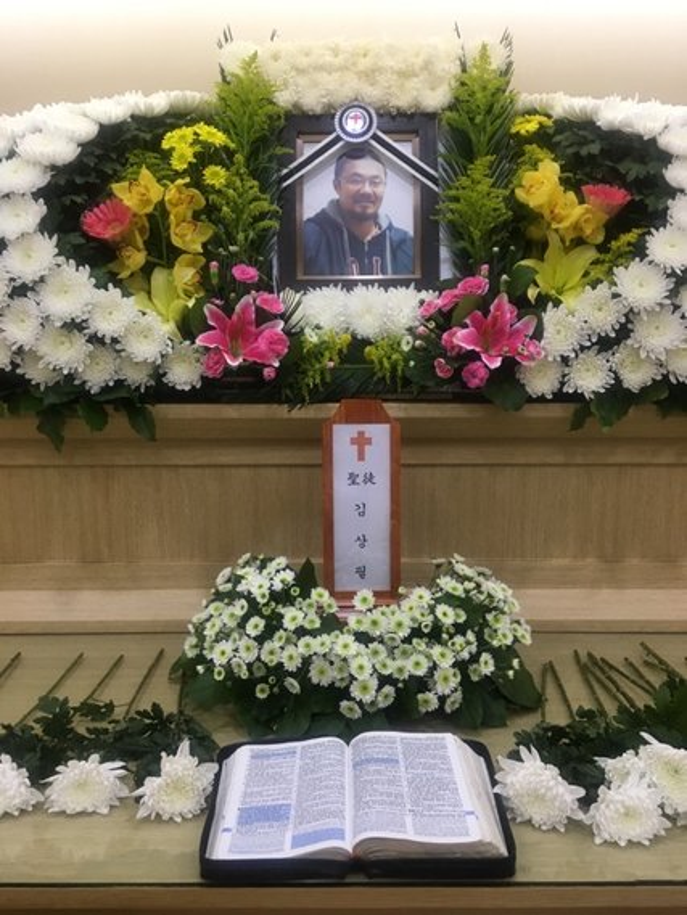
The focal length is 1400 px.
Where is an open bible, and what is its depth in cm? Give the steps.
Pixel: (356, 809)
Edges: (208, 812), (501, 809)
Size in pixels = sqrt((501 - 208)^2 + (812 - 809)^2) = 293 px
True size: about 31.5 cm
Depth = focal length * true size / size in pixels = 1400 * 31.5 / 293 = 150.5 cm
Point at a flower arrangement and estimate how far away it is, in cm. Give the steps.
Pixel: (356, 652)
Edges: (185, 648), (517, 655)
Size in pixels = sqrt((517 - 185)^2 + (655 - 648)^2) = 332 px
True size: about 40.7 cm
Depth = focal length * true size / size in pixels = 1400 * 40.7 / 332 = 171.6 cm
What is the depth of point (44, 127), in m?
1.93
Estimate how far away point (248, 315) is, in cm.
184.0
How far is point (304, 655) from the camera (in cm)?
169.2
